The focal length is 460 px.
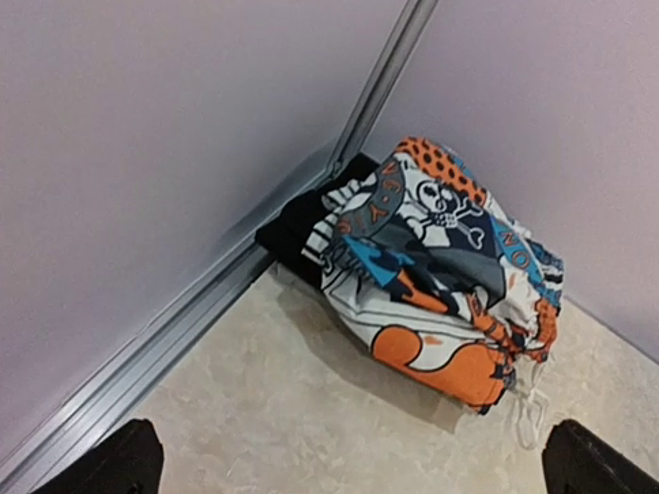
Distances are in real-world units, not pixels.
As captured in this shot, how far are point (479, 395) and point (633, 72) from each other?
430mm

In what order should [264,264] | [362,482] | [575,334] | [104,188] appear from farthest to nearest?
[575,334], [264,264], [362,482], [104,188]

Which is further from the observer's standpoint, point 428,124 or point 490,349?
point 428,124

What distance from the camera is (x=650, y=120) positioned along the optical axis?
478 mm

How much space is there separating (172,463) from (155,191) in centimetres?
19.8

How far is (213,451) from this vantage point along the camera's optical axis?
0.328 metres

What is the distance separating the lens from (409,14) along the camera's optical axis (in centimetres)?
53.4

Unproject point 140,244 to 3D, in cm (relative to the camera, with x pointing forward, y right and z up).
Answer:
(30.3, -13.0, 0.1)

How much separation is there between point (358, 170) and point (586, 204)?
0.325m

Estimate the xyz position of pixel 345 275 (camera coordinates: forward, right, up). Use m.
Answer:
(0.410, 0.014, -0.025)

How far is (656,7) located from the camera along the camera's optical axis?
1.326 ft

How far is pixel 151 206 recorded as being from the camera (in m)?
0.290

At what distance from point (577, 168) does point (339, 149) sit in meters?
0.344

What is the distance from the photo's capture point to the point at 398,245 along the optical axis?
42.3cm

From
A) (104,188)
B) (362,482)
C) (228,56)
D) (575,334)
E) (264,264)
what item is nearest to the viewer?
(104,188)

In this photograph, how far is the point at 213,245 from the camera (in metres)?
0.443

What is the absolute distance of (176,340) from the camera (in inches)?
14.94

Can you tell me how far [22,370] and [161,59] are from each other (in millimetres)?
206

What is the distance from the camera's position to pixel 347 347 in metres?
0.442

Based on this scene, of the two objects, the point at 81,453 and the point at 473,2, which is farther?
the point at 473,2

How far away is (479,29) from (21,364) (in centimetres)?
59.1

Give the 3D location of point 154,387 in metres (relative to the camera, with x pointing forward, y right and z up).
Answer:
(0.344, -0.140, -0.113)

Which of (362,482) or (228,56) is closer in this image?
(228,56)
